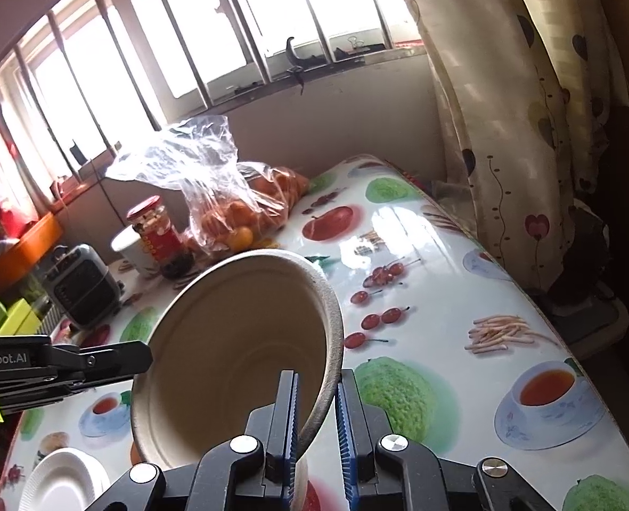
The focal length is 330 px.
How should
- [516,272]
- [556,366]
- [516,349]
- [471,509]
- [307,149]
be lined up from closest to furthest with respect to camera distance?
1. [471,509]
2. [556,366]
3. [516,349]
4. [516,272]
5. [307,149]

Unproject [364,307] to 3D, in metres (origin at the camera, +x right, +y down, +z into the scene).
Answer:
(0.050, 0.052, 0.324)

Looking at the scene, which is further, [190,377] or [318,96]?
[318,96]

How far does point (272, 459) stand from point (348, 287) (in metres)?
0.295

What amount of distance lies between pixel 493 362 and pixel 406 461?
7.60 inches

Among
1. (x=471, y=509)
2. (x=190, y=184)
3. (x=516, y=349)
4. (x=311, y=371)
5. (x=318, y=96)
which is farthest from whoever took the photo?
(x=318, y=96)

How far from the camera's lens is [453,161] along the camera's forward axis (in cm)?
68.5

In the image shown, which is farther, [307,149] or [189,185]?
[307,149]

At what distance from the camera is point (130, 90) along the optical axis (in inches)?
24.35

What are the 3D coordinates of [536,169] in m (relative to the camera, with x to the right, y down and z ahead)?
(0.326, -0.138, 0.395)

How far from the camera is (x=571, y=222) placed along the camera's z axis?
0.449m

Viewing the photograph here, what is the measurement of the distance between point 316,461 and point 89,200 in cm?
85.1

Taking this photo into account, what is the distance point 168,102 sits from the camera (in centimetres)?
70.1

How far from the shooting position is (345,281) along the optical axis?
371 millimetres

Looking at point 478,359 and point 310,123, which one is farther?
point 310,123

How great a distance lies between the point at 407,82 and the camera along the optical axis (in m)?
0.637

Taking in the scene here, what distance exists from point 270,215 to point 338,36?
479 mm

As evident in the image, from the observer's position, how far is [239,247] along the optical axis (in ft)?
1.656

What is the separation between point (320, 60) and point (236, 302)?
0.650 meters

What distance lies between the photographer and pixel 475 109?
0.421 meters

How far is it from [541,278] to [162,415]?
0.542 m

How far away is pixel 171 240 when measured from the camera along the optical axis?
50.3 centimetres

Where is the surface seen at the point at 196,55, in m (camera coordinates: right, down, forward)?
(-0.256, -0.456, 0.600)
